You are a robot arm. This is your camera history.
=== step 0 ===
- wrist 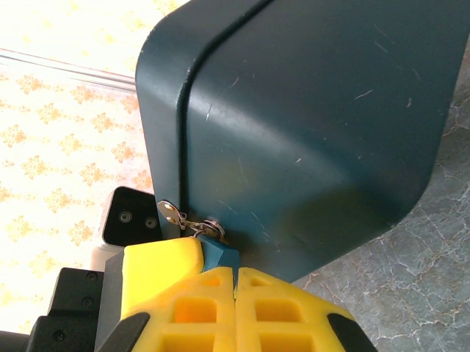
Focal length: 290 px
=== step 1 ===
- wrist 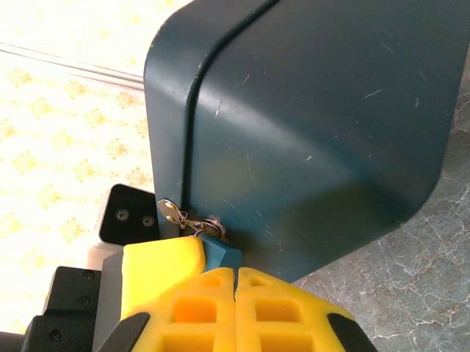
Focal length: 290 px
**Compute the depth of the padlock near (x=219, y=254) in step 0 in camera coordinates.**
11 cm.

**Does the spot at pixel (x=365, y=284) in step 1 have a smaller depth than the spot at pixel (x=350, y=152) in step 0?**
No.

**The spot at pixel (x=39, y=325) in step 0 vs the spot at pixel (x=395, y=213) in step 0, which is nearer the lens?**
The spot at pixel (x=395, y=213) in step 0.

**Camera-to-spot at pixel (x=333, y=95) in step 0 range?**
7 cm.

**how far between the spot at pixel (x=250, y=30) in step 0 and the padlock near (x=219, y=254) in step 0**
8 cm.

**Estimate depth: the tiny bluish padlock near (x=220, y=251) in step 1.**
11 cm.

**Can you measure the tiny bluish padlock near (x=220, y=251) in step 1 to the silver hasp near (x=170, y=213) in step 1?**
3 cm.

